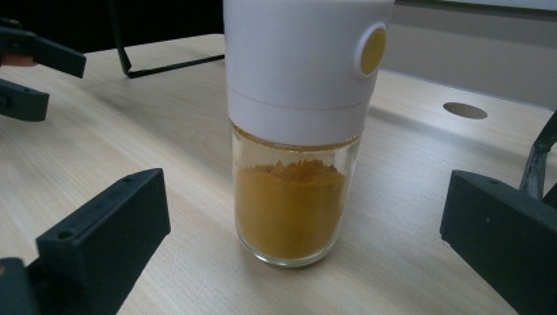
How do the point at <63, 101> and the point at <460, 71> compare, which is closer to the camera?
The point at <63, 101>
Taking depth into account, what's the distance between the point at <460, 71> and the point at <444, 75>? [metres]
0.072 meters
Out of the point at <200, 184> and the point at <485, 137>, which one is the farther away?
The point at <485, 137>
Distance between the point at <37, 51> and the point at <63, 210> please
[metres]
0.196 meters
am i right that the point at <63, 210> is further from camera than the point at <444, 75>
Return a boolean.
False
